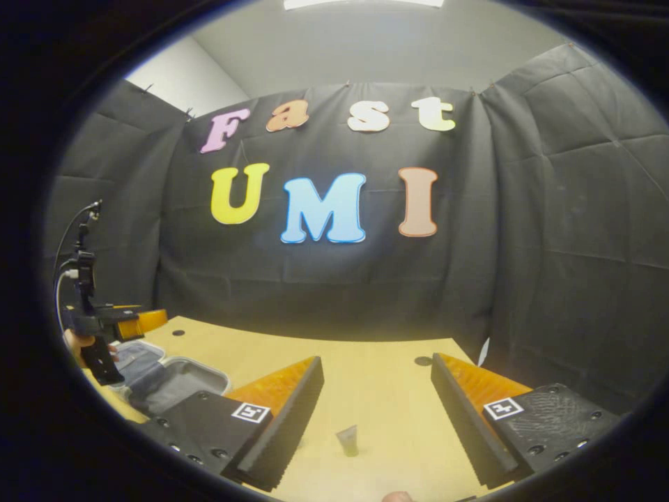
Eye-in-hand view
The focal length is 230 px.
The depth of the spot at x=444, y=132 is 0.77 metres.
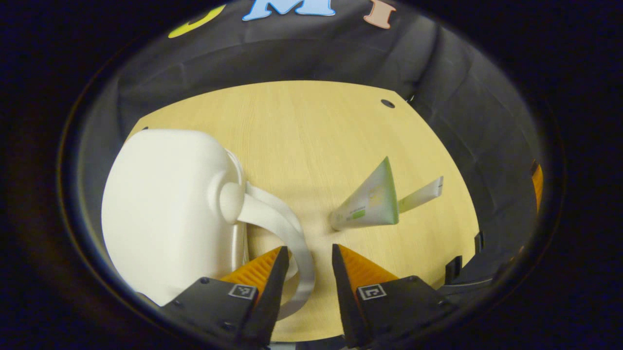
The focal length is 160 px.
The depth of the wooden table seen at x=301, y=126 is 0.35 metres.
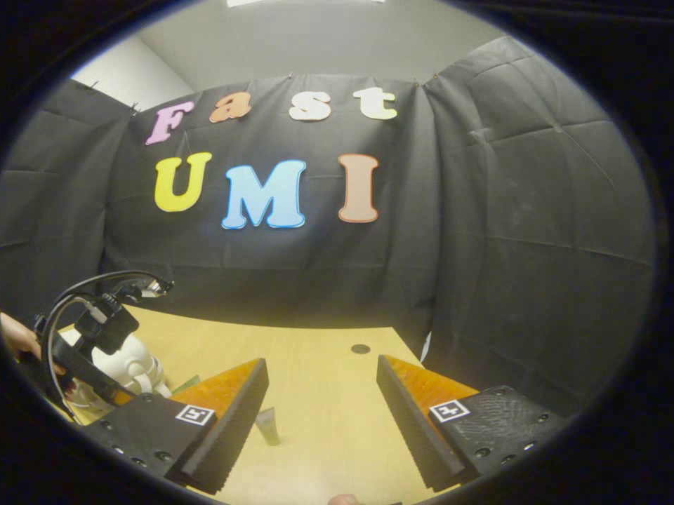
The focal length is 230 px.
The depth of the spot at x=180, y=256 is 0.77 metres.
